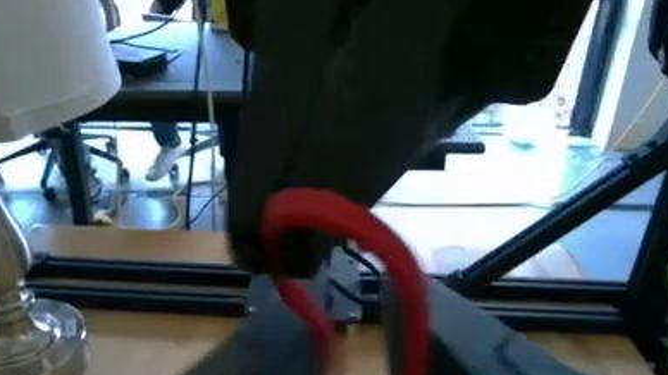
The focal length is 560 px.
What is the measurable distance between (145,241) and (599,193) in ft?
1.778

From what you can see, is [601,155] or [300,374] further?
[601,155]

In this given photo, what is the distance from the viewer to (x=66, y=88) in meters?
0.358

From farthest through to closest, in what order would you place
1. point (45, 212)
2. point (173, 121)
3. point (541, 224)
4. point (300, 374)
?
point (45, 212) > point (173, 121) > point (541, 224) > point (300, 374)

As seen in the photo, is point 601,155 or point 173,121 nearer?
point 173,121

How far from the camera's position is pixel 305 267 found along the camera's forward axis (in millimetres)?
74

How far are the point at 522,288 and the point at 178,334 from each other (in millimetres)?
391

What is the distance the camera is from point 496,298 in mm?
651

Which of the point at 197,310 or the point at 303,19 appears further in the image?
the point at 197,310

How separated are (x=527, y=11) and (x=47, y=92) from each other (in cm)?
33.1

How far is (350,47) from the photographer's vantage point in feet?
0.248

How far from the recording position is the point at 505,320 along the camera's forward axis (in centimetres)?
62.1

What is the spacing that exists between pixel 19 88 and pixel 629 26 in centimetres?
349.5

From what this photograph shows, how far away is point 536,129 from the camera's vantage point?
3595 mm

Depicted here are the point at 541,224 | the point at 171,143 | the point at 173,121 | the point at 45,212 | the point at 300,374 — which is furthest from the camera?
the point at 171,143

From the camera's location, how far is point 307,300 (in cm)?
8.3

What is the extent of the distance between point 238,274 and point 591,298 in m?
0.404

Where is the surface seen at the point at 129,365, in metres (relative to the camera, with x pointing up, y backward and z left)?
(-0.178, -0.537, 0.204)

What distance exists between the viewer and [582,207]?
55.8 cm

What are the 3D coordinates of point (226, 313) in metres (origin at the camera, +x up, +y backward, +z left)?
(-0.141, -0.614, 0.121)

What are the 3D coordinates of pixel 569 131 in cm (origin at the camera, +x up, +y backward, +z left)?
(34.5, -357.7, -143.9)

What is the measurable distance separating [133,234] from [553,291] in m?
0.535

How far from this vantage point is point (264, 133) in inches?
2.90
